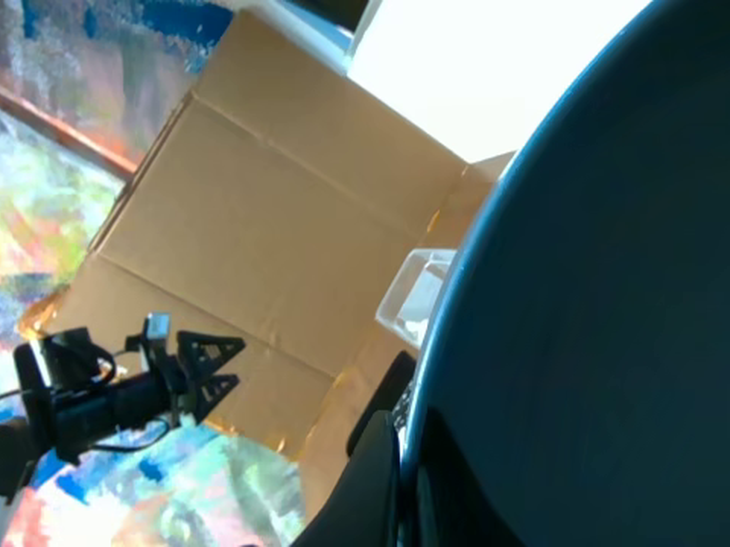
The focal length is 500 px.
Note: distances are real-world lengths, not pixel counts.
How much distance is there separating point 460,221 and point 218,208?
1.698 ft

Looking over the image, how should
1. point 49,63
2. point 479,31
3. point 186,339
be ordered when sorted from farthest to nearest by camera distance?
point 49,63 > point 479,31 > point 186,339

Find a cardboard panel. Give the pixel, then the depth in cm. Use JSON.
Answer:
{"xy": [266, 260], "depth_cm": 111.5}

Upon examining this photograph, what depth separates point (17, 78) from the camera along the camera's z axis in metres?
1.005

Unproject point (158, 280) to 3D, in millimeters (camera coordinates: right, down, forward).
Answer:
(-434, 14, 1073)

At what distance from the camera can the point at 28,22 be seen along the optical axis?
994 millimetres

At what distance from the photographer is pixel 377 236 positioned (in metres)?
1.161

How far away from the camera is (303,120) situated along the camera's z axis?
109.7 centimetres

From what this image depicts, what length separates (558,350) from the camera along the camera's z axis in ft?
0.361

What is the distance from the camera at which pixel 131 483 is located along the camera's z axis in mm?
1136

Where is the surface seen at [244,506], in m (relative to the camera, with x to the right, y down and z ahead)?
(-0.283, 0.550, 1.182)

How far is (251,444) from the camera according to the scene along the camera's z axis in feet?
3.833

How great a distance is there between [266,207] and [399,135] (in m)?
0.345

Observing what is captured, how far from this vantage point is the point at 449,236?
3.395ft

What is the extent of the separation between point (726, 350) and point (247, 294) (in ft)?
3.456

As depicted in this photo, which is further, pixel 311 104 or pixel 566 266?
pixel 311 104

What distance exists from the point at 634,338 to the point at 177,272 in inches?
42.19

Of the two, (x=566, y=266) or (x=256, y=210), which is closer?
(x=566, y=266)
